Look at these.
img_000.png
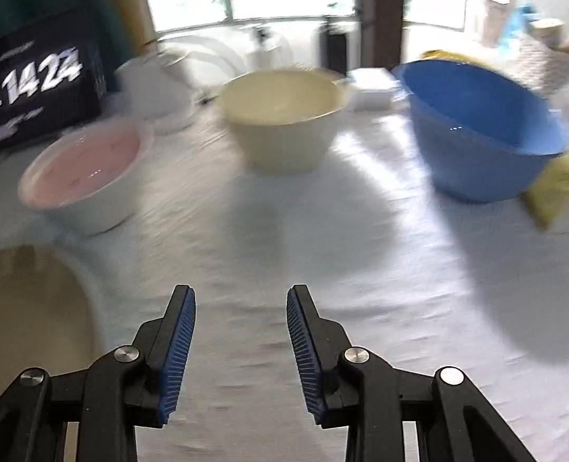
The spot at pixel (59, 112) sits 13.0 in from the camera.
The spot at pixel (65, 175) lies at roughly 9.9 in from the camera.
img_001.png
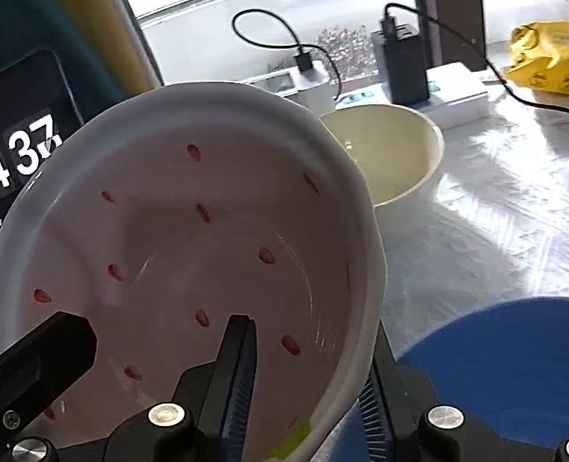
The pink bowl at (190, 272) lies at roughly 6.2 in from the camera.
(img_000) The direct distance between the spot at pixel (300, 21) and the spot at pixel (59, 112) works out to 68.4 in.
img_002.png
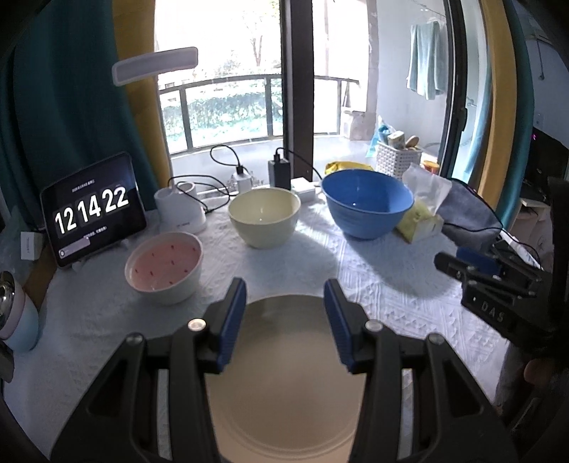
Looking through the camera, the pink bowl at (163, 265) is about 12.0 in away.
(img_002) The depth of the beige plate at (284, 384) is 7.2 in.
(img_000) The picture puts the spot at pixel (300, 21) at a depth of 64.0 in.
